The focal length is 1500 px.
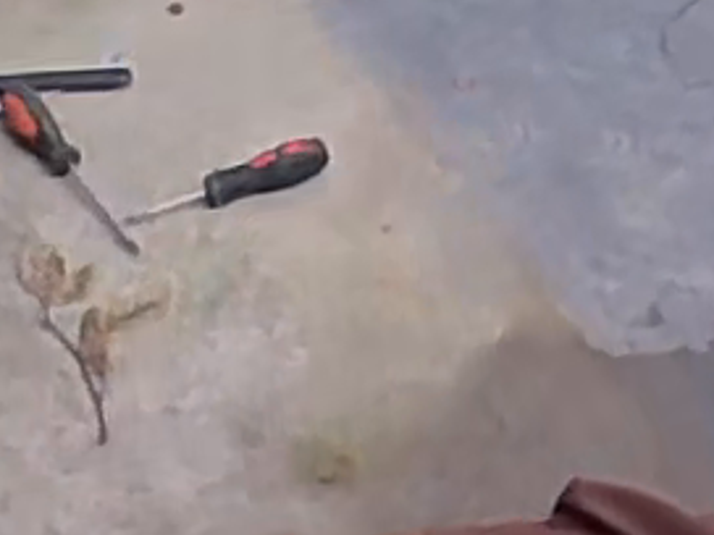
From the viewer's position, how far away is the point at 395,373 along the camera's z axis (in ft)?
3.682

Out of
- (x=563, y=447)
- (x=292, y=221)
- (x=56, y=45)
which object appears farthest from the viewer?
(x=56, y=45)

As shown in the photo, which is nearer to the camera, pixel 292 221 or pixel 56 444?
pixel 56 444

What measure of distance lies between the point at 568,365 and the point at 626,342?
5.1cm

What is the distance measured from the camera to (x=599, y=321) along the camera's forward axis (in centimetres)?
115.8

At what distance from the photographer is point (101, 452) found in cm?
107.9

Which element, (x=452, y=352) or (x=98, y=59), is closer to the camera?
(x=452, y=352)

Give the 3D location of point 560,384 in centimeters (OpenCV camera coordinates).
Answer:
(15.1, 8.6, 111.6)

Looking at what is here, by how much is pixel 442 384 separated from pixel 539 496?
0.109 m

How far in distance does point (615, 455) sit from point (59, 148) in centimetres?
54.4

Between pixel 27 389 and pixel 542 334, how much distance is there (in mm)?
387

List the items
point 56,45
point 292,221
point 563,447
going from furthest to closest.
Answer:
point 56,45, point 292,221, point 563,447

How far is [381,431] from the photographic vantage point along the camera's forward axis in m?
1.088

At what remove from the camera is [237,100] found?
138.5cm

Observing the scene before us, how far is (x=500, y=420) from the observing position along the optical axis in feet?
3.592

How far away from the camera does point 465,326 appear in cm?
115.4

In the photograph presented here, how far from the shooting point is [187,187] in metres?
1.288

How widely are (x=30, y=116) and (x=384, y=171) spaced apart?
31.7 centimetres

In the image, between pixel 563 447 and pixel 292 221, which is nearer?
pixel 563 447

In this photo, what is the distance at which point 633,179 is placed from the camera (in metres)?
1.281

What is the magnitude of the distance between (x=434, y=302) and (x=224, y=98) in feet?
1.102

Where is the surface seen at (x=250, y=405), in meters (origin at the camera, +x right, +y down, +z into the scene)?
(-0.077, 0.099, 1.103)

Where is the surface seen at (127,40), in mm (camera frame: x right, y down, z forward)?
(-216, -214, 1412)
